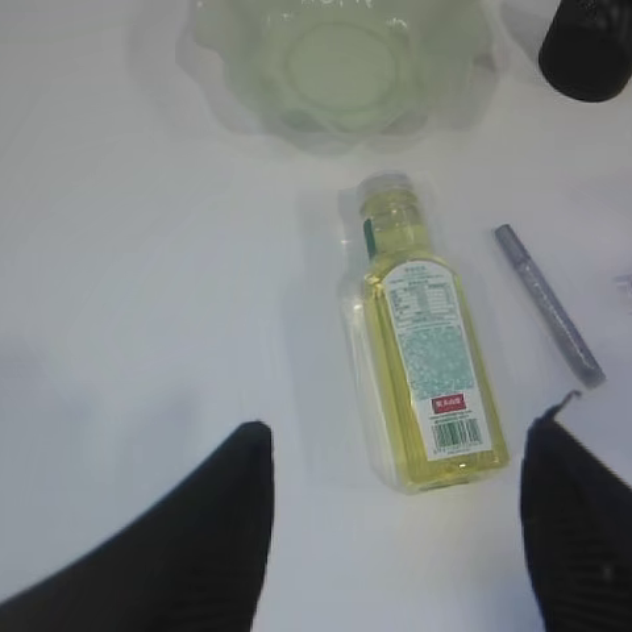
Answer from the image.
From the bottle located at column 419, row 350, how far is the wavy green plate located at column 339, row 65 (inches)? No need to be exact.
11 inches.
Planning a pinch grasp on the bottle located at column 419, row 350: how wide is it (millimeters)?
61 millimeters.
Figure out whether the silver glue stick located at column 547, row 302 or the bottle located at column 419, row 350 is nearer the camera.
The bottle.
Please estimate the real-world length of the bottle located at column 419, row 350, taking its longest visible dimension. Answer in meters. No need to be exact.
0.20 meters.
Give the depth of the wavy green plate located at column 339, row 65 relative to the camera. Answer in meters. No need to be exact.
0.53 meters.
